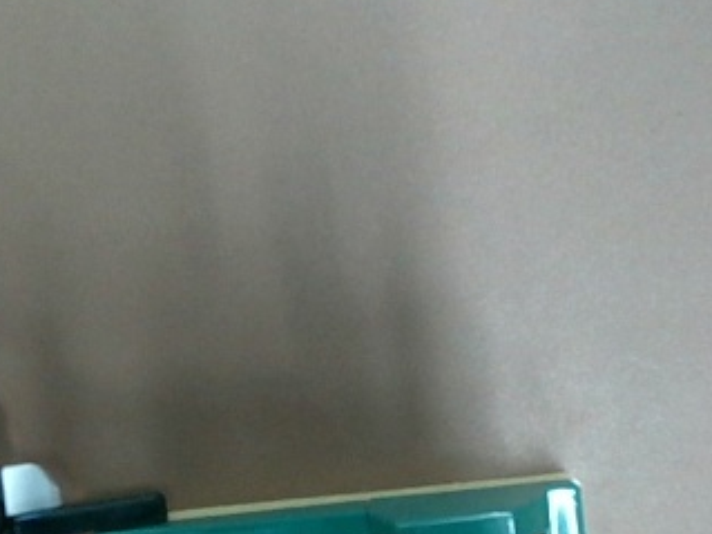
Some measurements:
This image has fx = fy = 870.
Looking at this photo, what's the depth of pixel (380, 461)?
22.8 centimetres
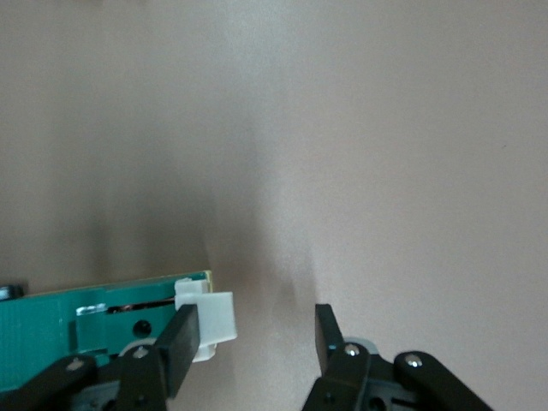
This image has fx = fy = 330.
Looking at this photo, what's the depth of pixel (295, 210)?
21.8 centimetres
